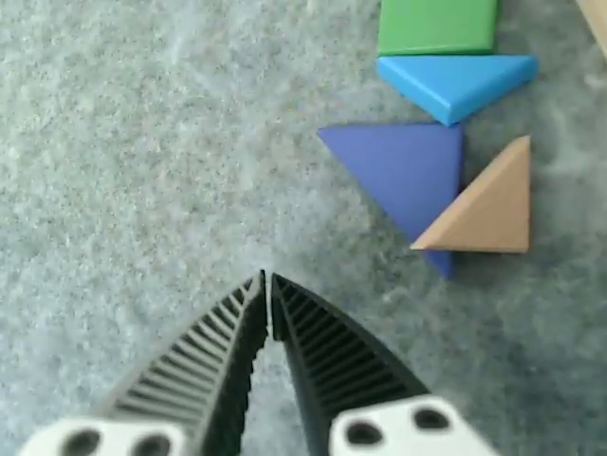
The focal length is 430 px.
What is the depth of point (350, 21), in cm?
14.0
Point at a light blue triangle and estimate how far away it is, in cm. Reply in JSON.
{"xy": [456, 82], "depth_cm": 12.1}
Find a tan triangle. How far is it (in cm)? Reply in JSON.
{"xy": [489, 210], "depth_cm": 11.4}
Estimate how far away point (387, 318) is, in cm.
13.0
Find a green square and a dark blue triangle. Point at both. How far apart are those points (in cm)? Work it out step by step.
Green square: pixel (436, 24), depth ≈ 12.4 cm
Dark blue triangle: pixel (402, 170), depth ≈ 12.7 cm
Difference in the image plane ≈ 4.2 cm
Depth difference = 12.7 - 12.4 = 0.3 cm
Distance = √(difference in the image plane² + depth difference²) = √(4.2² + 0.3²) = 4.2 cm
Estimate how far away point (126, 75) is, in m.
0.159
